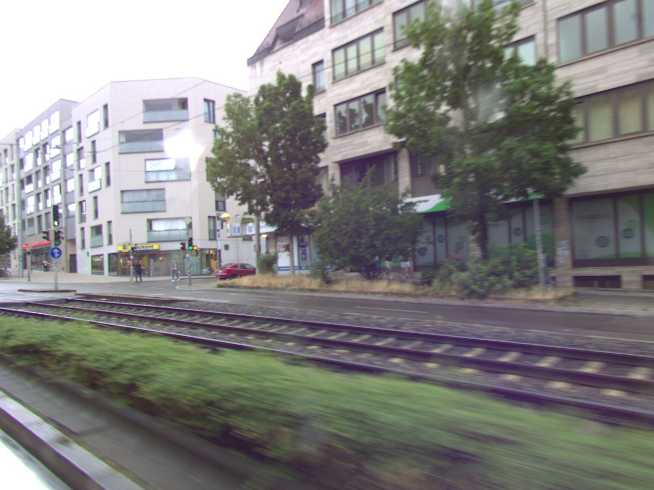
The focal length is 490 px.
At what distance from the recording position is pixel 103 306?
62.3 feet

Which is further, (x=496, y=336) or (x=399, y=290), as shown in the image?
(x=399, y=290)

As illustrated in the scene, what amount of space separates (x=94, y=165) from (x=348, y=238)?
4229cm

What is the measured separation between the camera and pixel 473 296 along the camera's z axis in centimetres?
1625

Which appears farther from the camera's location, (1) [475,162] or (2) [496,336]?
(1) [475,162]

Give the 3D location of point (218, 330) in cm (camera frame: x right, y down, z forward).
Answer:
(-250, 191, 1147)

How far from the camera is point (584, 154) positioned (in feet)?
57.7

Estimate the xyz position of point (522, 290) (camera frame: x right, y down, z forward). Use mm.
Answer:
(6393, 1433, 15419)

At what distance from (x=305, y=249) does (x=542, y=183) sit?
1780 centimetres

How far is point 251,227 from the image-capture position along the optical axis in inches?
1307

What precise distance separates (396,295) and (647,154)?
33.1 feet

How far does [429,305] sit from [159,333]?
9876 mm

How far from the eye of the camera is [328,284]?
22.2 meters

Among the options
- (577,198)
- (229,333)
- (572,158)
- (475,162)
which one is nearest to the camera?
(229,333)

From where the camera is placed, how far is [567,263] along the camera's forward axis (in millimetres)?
19179

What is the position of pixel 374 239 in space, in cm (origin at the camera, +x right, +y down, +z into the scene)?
(192, -21, 1946)

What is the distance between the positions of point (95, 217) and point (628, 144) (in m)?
51.1

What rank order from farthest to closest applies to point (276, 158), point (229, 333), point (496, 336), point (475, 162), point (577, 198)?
point (276, 158) → point (577, 198) → point (475, 162) → point (229, 333) → point (496, 336)

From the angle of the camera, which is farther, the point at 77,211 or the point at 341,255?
the point at 77,211

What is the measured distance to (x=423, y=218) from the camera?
1940cm

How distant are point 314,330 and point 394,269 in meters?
15.0

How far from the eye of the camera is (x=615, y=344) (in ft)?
25.0

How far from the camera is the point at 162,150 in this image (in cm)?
4937
